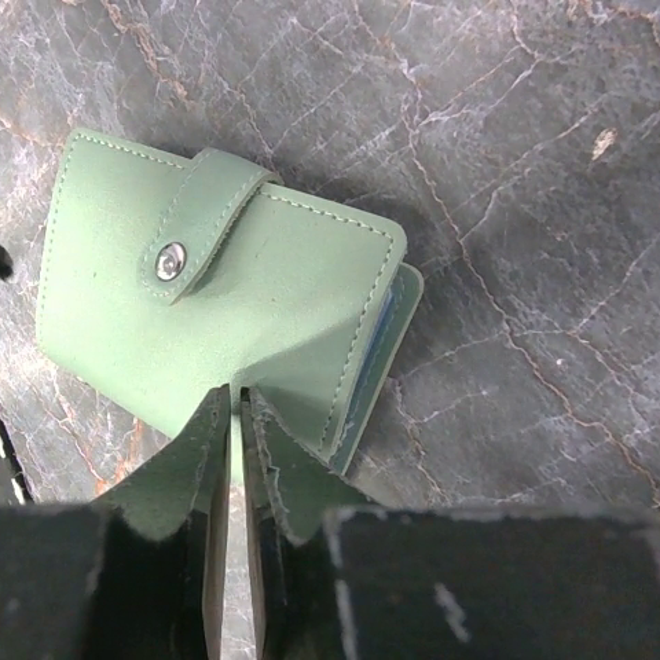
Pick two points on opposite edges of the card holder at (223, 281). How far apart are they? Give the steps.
Actual span ≈ 7.7 cm
Edges: (156, 427), (264, 169)
Span in the image = √((264 - 156)² + (427 - 169)²) = 280 px
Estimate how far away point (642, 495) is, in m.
0.122
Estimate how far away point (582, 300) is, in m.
0.123
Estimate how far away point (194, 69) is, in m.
0.167
